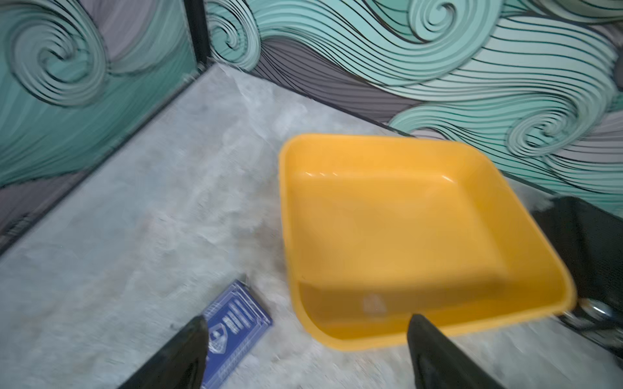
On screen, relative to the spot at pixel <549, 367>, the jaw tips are higher.
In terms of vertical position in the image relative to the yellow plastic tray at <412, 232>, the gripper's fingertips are further down.
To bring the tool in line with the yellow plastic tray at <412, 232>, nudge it right.
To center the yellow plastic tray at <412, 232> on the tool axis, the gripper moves 16.4 centimetres to the right and 11.1 centimetres down.
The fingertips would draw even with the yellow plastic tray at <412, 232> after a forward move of 21.9 centimetres.
